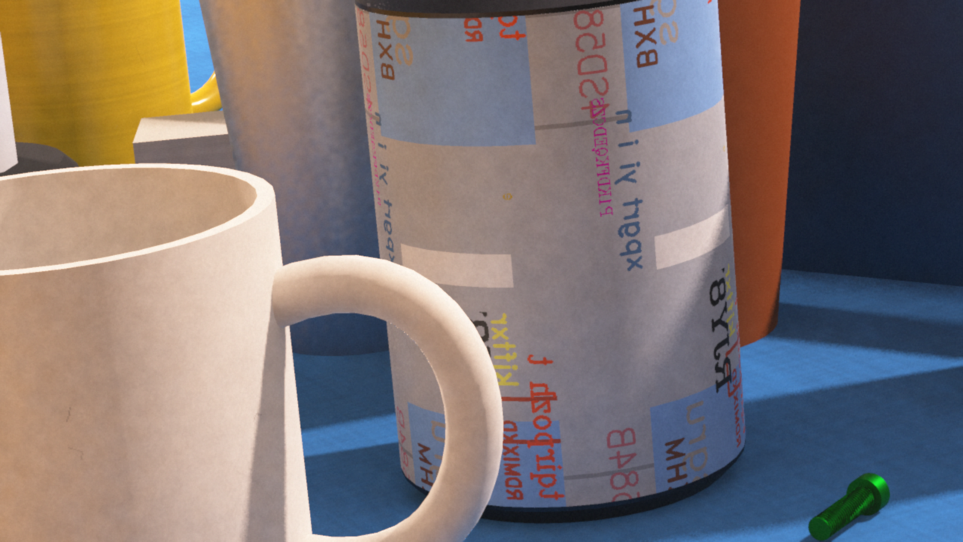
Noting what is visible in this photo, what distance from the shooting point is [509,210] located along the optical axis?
0.520 metres

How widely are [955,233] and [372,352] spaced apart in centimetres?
15.2

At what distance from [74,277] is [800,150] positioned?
31.8 centimetres

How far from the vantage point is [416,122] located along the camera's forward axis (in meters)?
0.525

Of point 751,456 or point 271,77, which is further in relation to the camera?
point 271,77

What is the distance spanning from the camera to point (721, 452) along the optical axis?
0.548 m

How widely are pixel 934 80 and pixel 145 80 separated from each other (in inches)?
11.09

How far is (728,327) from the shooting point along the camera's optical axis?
54.8 centimetres

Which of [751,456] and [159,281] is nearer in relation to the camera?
[159,281]

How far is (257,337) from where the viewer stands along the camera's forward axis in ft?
1.468

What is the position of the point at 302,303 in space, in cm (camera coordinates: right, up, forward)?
(-3.1, -0.6, 45.2)

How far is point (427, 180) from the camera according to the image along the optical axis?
52.7 cm

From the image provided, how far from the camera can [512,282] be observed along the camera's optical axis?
0.524 meters

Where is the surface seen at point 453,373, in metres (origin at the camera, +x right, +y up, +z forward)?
(-0.005, -0.018, 0.452)

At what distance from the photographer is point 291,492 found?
1.511ft

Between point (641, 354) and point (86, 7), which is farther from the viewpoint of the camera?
point (86, 7)

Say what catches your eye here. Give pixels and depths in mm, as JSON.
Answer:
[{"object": "bolt", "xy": [851, 506], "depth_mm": 520}]

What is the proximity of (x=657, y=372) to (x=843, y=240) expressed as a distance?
0.596 ft
